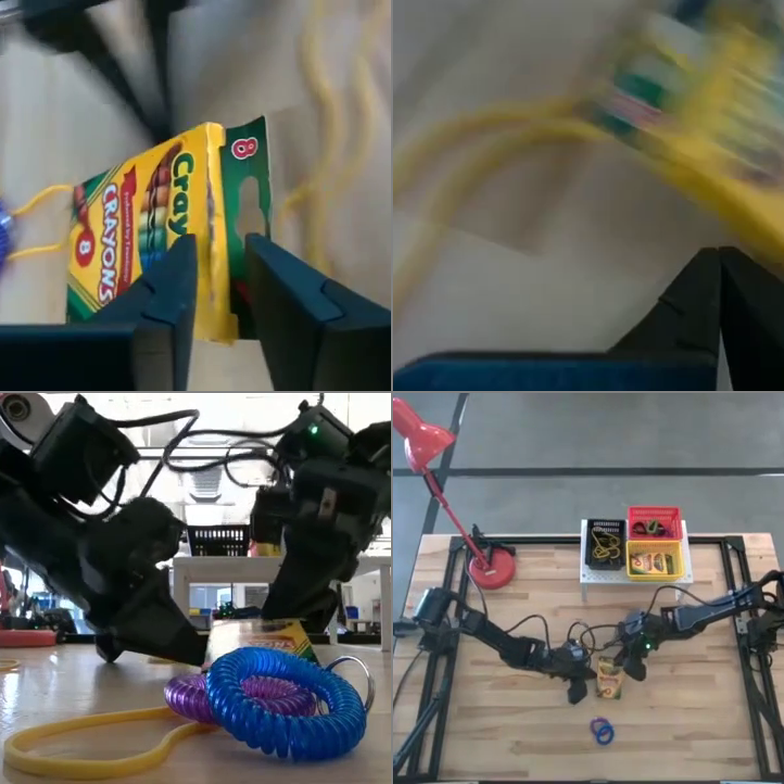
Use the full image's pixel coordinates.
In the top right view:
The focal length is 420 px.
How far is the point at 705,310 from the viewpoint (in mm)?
68

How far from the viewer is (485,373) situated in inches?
1.49

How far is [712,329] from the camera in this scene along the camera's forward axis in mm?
62

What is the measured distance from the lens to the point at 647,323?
66 millimetres

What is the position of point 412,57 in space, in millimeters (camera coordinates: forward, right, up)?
(123, -45, 36)

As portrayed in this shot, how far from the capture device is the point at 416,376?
3.9 cm

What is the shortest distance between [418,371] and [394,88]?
0.10 m

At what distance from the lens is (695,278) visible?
3.27 inches

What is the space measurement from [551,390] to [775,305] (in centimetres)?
4.7

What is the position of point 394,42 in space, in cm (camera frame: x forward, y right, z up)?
(12.4, -5.0, 4.1)

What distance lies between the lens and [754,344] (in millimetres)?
69

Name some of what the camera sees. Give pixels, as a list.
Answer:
- blurred box (783, 145)
- thin yellow rubber band (398, 166)

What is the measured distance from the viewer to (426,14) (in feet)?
0.43
